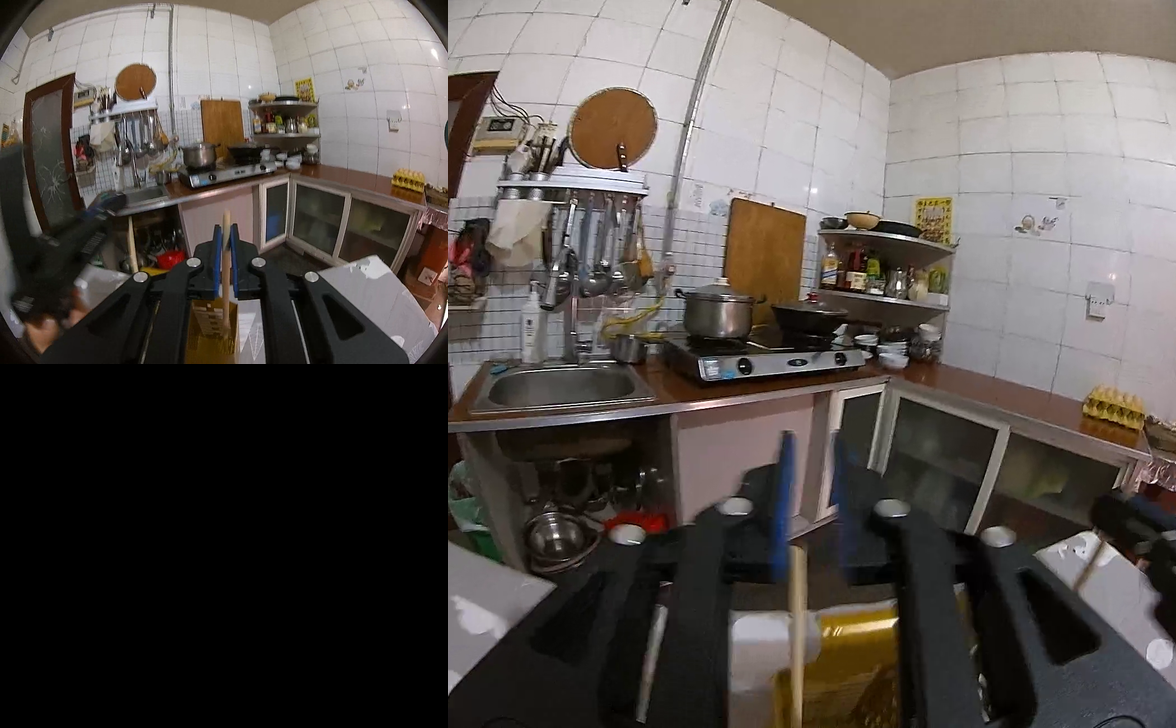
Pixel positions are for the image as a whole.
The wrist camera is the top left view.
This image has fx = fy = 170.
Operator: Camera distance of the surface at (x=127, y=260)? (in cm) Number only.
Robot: 105
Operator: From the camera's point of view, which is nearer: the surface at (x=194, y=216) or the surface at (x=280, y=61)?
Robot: surface at (x=194, y=216)
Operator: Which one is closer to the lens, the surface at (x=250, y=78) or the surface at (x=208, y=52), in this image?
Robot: surface at (x=208, y=52)
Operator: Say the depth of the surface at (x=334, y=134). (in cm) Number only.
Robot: 142
